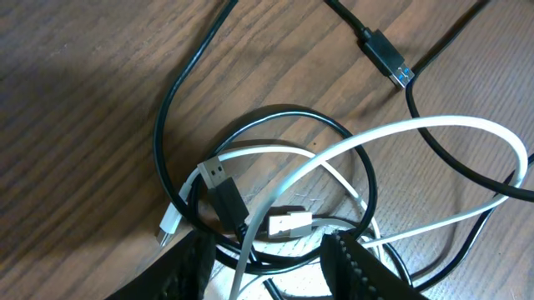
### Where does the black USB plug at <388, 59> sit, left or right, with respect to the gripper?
Right.

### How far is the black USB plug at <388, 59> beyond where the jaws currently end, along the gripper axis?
10.9 cm.

